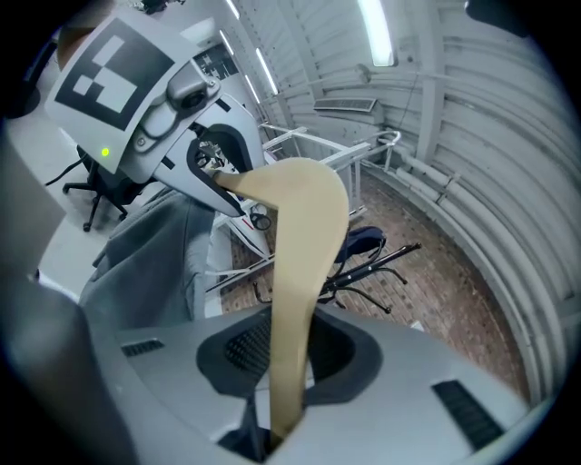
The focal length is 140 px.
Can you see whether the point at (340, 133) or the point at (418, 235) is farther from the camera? The point at (340, 133) sits farther back.
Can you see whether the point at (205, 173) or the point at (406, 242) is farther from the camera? The point at (406, 242) sits farther back.
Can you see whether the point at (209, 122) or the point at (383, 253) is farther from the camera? The point at (383, 253) sits farther back.
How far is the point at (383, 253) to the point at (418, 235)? Straight line: 38.4 cm.
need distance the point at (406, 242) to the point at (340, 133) I'd say 169.8 cm.
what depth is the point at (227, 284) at That's 120.7 cm.
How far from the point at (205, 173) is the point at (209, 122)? I'd say 4.7 cm.
